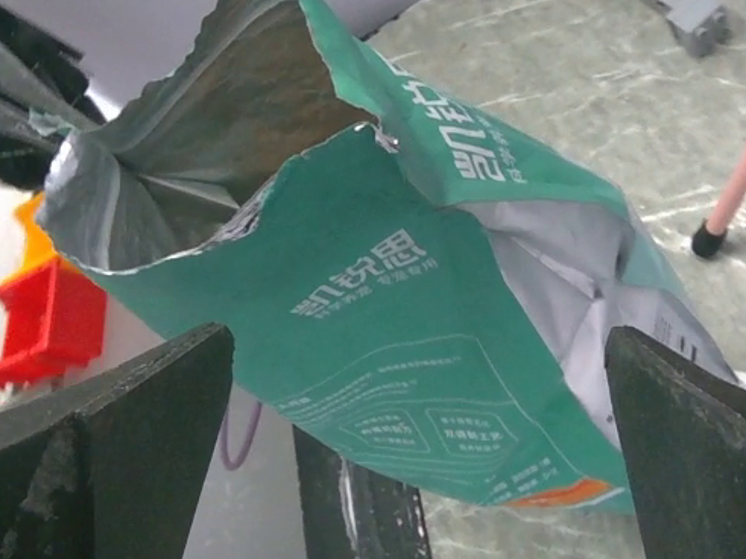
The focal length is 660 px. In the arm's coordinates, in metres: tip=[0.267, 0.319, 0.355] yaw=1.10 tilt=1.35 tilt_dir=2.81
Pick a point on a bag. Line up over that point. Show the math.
Bag: pixel (306, 204)
Going straight down, the gripper lands at: (719, 485)
Error right in the image ≈ -0.018 m
Error up in the image ≈ 0.031 m
Image right, in the arm's axes = (cos(yaw), sin(yaw)) = (cos(1.10), sin(1.10)) = (0.454, 0.891)
Image up, in the arm's axes = (-sin(yaw), cos(yaw)) = (-0.891, 0.454)
Move = error right × image right + error up × image up = -0.018 × (0.454, 0.891) + 0.031 × (-0.891, 0.454) = (-0.036, -0.002) m
Goal = tip + move = (0.267, 0.319) + (-0.036, -0.002) = (0.231, 0.317) m
Distance to move = √((-0.036)² + (-0.002)²) = 0.036 m
Lined up to begin with (within 0.02 m)? 0.036 ≥ 0.02, so no
